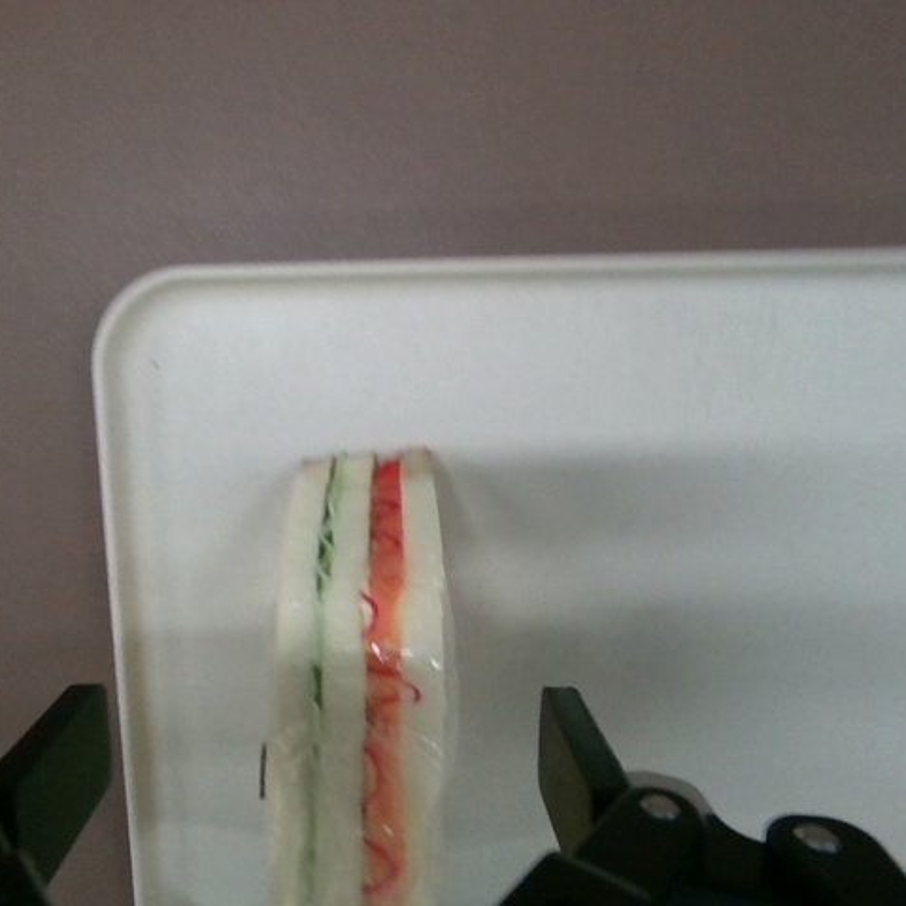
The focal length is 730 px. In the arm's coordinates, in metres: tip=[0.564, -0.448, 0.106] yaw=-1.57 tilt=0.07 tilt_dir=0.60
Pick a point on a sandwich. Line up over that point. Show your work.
Sandwich: at (355, 680)
Going straight down, the gripper lands at: (338, 662)
Error right in the image ~ 0.004 m
Error up in the image ~ -0.004 m
Image right, in the arm's axes = (cos(yaw), sin(yaw)) = (cos(-1.57), sin(-1.57)) = (0.001, -1.000)
Image up, in the arm's axes = (-sin(yaw), cos(yaw)) = (1.000, 0.001)
Move = error right * image right + error up * image up = 0.004 * (0.001, -1.000) + (-0.004) * (1.000, 0.001) = (-0.004, -0.004) m
Target = tip + move = (0.564, -0.448) + (-0.004, -0.004) = (0.560, -0.452) m
Length of the move = sqrt((-0.004)**2 + (-0.004)**2) = 0.006 m
Lined up before the move (within 0.02 m)? 0.006 < 0.02, so yes
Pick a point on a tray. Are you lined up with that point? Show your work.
Tray: at (682, 436)
Going straight down, the gripper lands at: (338, 662)
Error right in the image ~ 0.112 m
Error up in the image ~ 0.051 m
Image right, in the arm's axes = (cos(yaw), sin(yaw)) = (cos(-1.57), sin(-1.57)) = (0.001, -1.000)
Image up, in the arm's axes = (-sin(yaw), cos(yaw)) = (1.000, 0.001)
Move = error right * image right + error up * image up = 0.112 * (0.001, -1.000) + 0.051 * (1.000, 0.001) = (0.051, -0.112) m
Target = tip + move = (0.564, -0.448) + (0.051, -0.112) = (0.615, -0.560) m
Length of the move = sqrt(0.051**2 + (-0.112)**2) = 0.123 m
Lined up (within 0.02 m)? 0.123 >= 0.02, so no
